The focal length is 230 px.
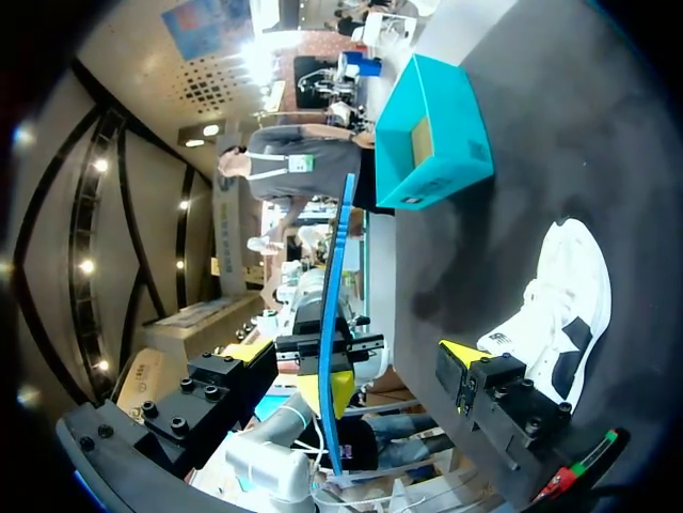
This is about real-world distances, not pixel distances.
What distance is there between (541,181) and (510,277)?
0.174 metres

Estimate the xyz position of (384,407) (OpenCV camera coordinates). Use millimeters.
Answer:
(206, 1062, 1398)

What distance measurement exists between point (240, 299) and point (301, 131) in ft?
22.926

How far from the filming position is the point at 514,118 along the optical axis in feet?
0.854

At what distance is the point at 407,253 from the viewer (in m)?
0.807

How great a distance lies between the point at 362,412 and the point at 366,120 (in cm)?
472.8

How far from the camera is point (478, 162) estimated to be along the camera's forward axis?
13.34 inches

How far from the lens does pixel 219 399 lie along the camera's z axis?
0.054 metres

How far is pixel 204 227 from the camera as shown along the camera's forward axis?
6.326 metres

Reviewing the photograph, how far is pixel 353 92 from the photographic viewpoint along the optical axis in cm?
453.4

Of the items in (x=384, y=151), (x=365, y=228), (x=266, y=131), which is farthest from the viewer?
(x=365, y=228)

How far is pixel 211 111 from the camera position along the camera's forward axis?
4521mm

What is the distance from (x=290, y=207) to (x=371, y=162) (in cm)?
50.6

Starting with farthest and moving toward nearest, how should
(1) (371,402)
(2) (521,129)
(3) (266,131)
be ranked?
(1) (371,402)
(3) (266,131)
(2) (521,129)

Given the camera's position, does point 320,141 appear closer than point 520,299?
No

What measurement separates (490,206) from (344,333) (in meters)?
0.359

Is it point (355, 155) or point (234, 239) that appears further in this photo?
point (234, 239)

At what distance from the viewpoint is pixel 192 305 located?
5.915 metres

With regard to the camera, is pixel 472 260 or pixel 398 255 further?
pixel 398 255

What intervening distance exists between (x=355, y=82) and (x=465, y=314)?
6.197 m

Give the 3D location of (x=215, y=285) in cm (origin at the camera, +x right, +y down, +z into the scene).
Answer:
(-508.0, 82.2, 689.2)

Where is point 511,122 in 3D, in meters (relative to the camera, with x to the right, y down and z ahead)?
(0.278, -0.252, 0.271)

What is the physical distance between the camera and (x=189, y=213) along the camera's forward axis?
5.586m
